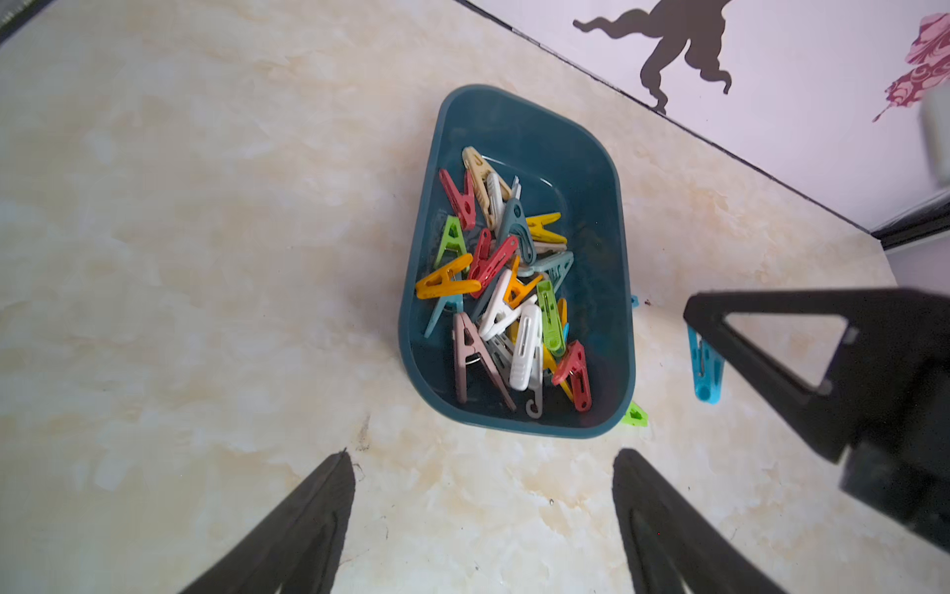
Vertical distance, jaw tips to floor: 14 centimetres
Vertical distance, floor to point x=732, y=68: 7 centimetres
